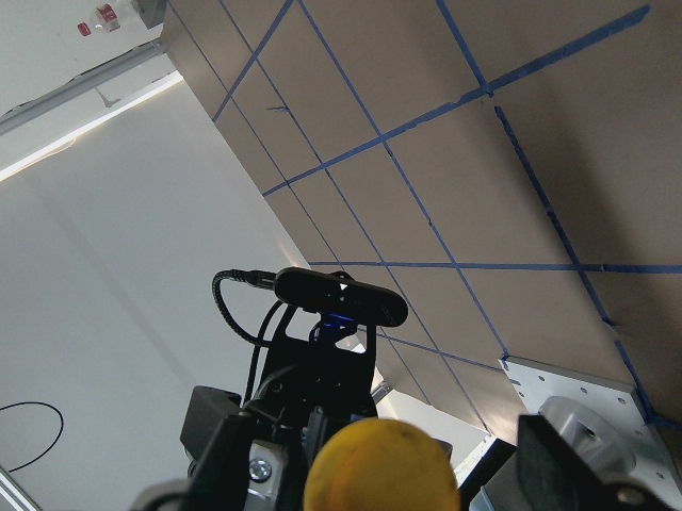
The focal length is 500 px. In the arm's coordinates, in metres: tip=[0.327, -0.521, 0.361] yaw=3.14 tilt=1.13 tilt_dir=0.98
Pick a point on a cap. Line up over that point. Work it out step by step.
Cap: at (382, 466)
Where the gripper would land: right of the picture
Gap right in the picture ~ 0.012 m, after correcting for the viewing angle (in raw pixels, the point is left of the landing spot)
Gap up in the picture ~ 0.030 m
Picture right, in the arm's axes = (cos(yaw), sin(yaw)) = (cos(3.14), sin(3.14)) = (-1.000, 0.002)
Picture up, in the arm's axes = (-sin(yaw), cos(yaw)) = (-0.002, -1.000)
Move = gap right * picture right + gap up * picture up = 0.012 * (-1.000, 0.002) + 0.030 * (-0.002, -1.000) = (-0.012, -0.030) m
Goal = tip + move = (0.327, -0.521) + (-0.012, -0.030) = (0.315, -0.551) m
Distance to move = sqrt((-0.012)**2 + (-0.030)**2) = 0.032 m
Already lined up (within 0.02 m)? 0.032 >= 0.02, so no
